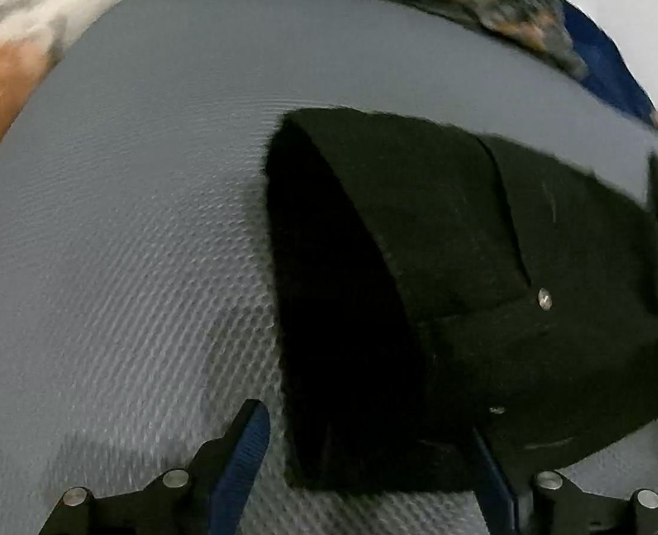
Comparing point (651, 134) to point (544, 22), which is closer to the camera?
point (544, 22)

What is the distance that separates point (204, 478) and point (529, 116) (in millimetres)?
409

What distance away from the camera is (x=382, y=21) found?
0.35m

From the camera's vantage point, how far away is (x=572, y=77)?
469mm

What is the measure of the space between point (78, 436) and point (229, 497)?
0.10 meters

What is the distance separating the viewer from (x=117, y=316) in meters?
0.14

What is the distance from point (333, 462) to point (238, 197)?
13.7 cm

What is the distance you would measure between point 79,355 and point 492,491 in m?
0.16

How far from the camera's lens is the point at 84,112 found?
0.643 ft

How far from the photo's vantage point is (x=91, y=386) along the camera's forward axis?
12.7 centimetres

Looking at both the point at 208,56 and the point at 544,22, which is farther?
the point at 544,22

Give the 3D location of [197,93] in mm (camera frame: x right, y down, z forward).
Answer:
(-92, -122, 222)

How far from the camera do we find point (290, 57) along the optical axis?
0.871 ft

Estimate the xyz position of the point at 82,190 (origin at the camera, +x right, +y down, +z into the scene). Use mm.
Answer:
(-138, -47, 169)

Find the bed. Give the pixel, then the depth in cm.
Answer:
[110,277], 15.2 cm

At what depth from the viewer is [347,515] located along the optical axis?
126 millimetres

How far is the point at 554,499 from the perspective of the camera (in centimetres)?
5.7

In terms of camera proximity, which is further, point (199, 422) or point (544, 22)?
point (544, 22)
